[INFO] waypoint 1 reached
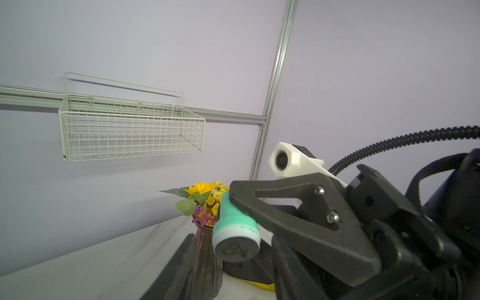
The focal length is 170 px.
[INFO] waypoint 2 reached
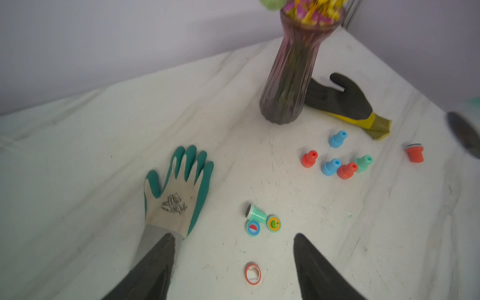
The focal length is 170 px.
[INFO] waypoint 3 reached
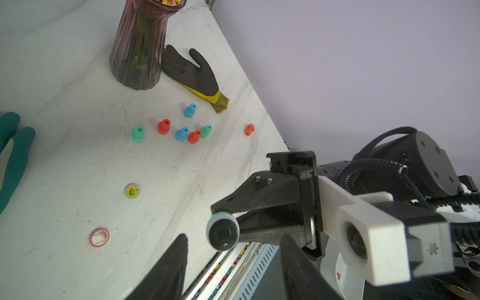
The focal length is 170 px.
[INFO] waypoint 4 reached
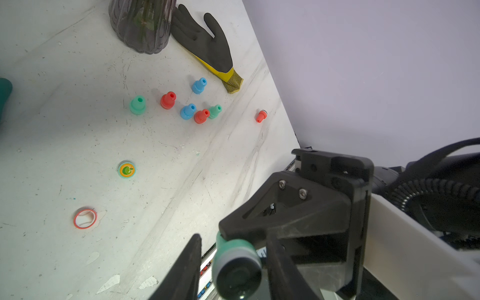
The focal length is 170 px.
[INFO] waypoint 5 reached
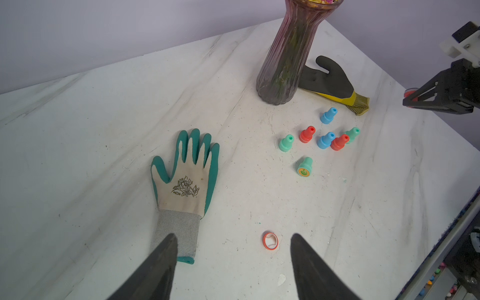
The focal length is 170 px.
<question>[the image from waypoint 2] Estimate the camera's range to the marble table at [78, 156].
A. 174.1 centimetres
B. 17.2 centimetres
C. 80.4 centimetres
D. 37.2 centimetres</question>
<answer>D.</answer>
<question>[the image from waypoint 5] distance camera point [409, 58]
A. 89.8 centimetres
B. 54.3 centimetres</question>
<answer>B.</answer>
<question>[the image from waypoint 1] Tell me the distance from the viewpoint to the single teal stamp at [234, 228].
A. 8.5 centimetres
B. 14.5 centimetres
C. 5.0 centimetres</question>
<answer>A.</answer>
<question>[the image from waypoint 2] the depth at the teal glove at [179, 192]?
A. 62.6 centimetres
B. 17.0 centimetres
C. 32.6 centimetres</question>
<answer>C.</answer>
